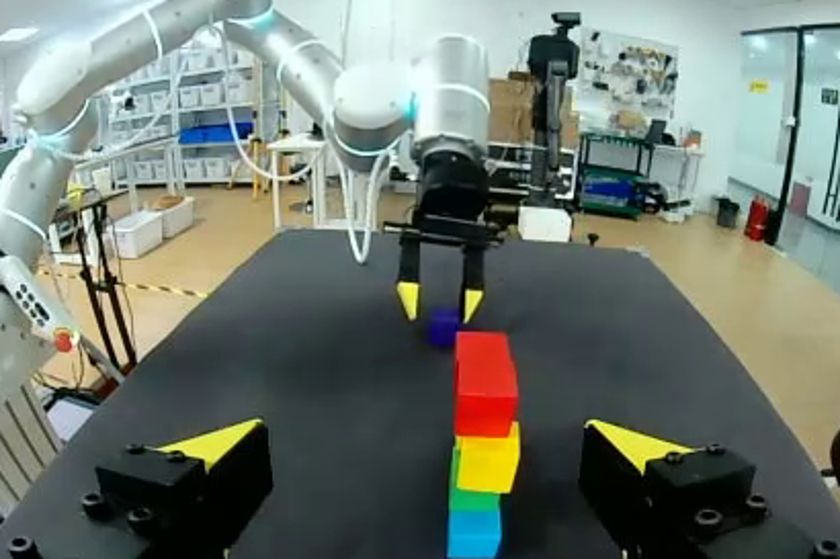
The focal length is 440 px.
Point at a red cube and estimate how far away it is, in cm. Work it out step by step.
Position in the image: (484, 367)
Opposite edges: (455, 384), (517, 384)
Span in pixels = 517 - 455 = 62 px
True span: about 3.2 cm
Depth = focal length * true span / span in pixels = 440 * 3.2 / 62 = 22.7 cm
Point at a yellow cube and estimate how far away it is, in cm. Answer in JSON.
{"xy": [490, 459], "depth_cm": 20.8}
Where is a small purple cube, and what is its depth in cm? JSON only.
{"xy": [443, 322], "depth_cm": 45.1}
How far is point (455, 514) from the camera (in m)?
0.23
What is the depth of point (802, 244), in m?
3.11
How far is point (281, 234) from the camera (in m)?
0.74
